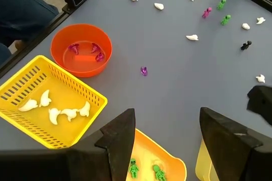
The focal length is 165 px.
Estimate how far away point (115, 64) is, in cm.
38.4
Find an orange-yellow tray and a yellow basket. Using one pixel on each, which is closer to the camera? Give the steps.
Orange-yellow tray: pixel (162, 156), depth ≈ 32.0 cm
Yellow basket: pixel (11, 95), depth ≈ 28.1 cm
Depths: 28.1 < 32.0
Closer to the camera: yellow basket
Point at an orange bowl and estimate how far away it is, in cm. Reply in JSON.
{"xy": [104, 43], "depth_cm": 36.7}
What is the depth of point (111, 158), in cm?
6.1
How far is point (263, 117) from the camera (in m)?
0.20
